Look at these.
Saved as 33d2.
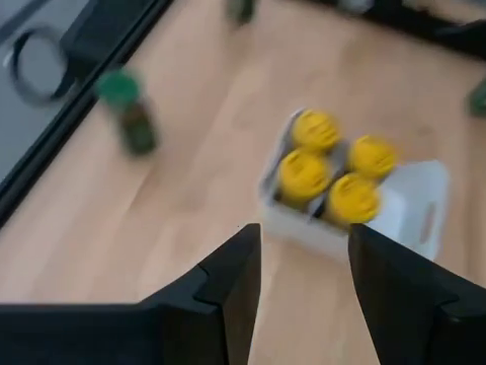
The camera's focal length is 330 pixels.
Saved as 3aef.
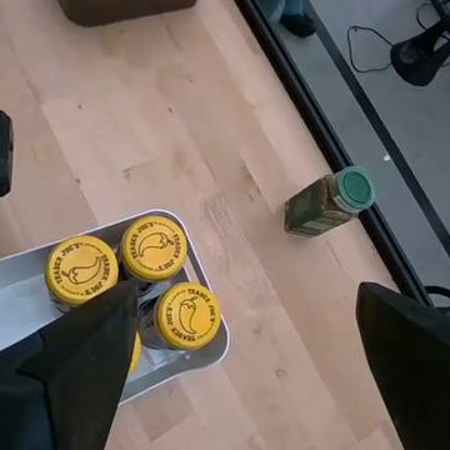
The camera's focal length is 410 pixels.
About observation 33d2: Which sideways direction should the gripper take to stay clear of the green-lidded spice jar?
Right.
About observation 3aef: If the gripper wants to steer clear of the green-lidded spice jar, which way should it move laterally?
Left.
